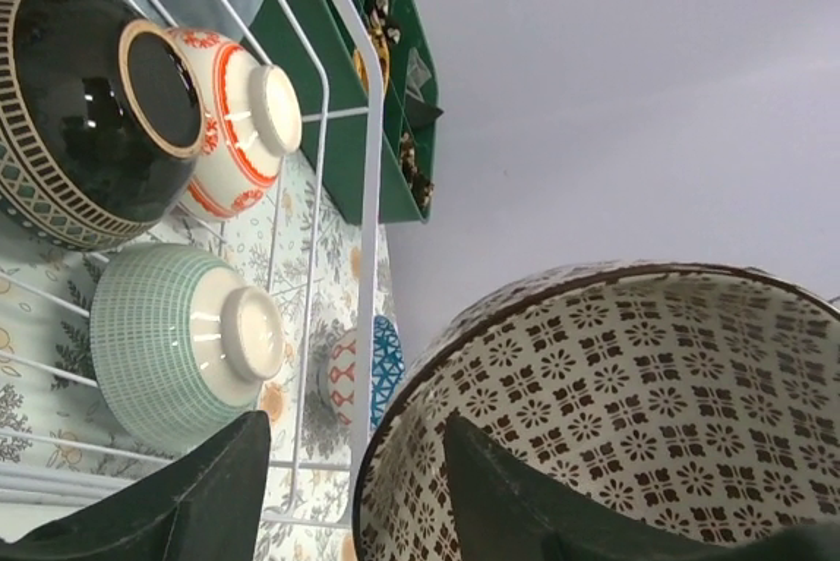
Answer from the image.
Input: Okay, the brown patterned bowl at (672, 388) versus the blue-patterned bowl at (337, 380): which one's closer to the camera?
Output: The brown patterned bowl
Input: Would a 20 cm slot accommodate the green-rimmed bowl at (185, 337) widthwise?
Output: Yep
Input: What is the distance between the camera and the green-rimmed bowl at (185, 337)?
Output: Roughly 26.2 cm
